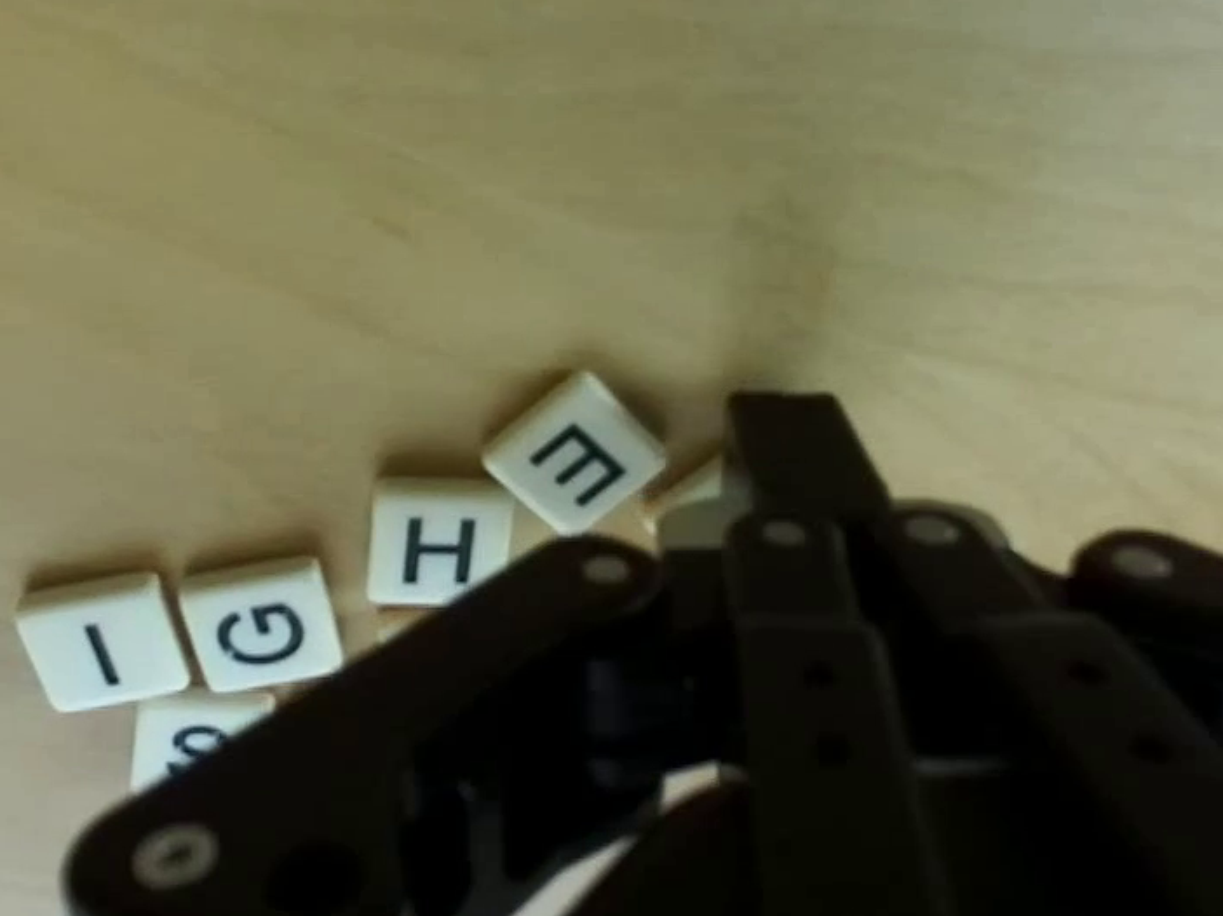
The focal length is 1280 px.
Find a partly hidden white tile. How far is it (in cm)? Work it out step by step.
Position in the image: (185, 725)
Edge pixels: (133, 752), (251, 693)
Span in pixels = sqrt((251 - 133)^2 + (752 - 693)^2) = 132 px
Physical span: about 1.8 cm
Distance = focal length * physical span / span in pixels = 1280 * 1.8 / 132 = 17.5 cm
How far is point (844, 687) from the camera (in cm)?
9.6
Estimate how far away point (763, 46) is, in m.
0.150
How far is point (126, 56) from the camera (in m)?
0.140
